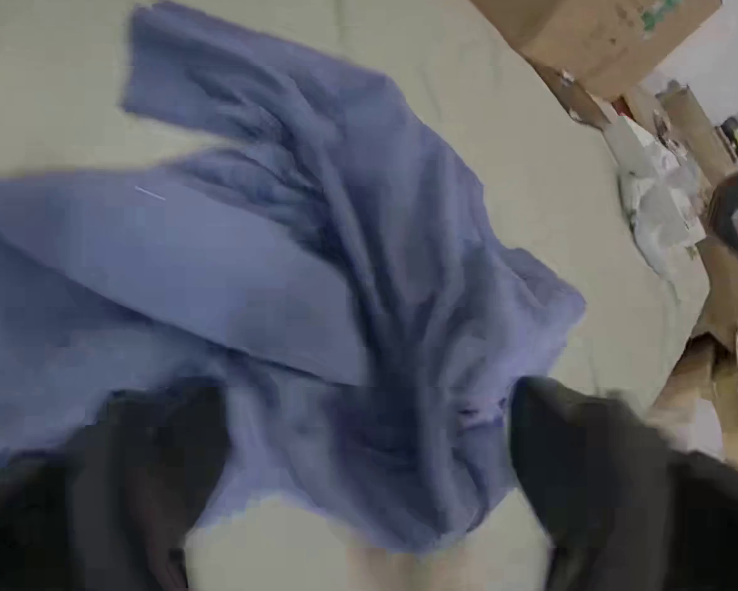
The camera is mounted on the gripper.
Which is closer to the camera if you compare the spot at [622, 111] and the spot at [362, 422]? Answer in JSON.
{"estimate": "spot at [362, 422]"}

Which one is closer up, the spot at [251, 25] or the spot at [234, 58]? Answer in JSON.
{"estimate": "spot at [234, 58]"}

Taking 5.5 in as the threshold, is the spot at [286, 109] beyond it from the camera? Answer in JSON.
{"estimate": true}

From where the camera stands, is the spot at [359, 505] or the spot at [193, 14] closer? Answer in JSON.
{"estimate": "spot at [359, 505]"}

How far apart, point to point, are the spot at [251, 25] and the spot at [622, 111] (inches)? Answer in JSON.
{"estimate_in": 41}

